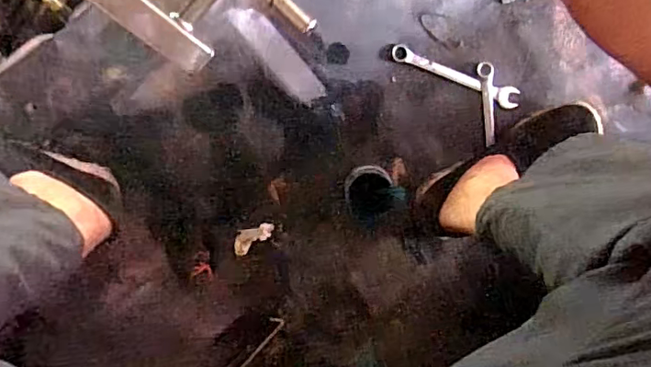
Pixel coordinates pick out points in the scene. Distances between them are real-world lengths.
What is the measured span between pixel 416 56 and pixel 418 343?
1.217 ft

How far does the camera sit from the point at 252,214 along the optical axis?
0.71 m

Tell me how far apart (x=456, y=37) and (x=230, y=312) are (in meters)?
0.46

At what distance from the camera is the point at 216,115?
0.65 meters

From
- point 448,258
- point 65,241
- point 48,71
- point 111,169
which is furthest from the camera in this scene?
point 448,258

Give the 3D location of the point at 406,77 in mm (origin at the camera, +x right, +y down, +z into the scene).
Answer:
(104, -134, 685)

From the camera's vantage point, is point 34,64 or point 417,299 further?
point 417,299

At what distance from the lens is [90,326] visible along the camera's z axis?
28.53 inches

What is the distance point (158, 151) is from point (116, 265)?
6.43 inches

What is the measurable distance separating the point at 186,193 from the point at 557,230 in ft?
1.46

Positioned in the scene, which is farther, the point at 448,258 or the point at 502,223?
the point at 448,258

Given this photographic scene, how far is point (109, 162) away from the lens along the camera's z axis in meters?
0.64

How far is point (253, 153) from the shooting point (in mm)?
689

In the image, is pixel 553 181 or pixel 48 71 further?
pixel 48 71

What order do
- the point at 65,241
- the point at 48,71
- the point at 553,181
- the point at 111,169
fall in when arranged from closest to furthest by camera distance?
the point at 553,181 → the point at 65,241 → the point at 48,71 → the point at 111,169

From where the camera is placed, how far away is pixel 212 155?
676 millimetres

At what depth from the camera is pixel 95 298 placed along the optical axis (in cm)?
71.7

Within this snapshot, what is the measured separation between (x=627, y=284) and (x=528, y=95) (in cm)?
42.0

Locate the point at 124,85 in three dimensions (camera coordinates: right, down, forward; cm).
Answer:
(-20.1, -10.1, 58.9)

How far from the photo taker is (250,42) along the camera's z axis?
623 mm

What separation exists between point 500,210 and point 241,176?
33.1cm

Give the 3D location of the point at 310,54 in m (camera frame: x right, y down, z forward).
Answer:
(-0.015, -0.154, 0.662)

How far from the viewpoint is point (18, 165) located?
55.9 centimetres
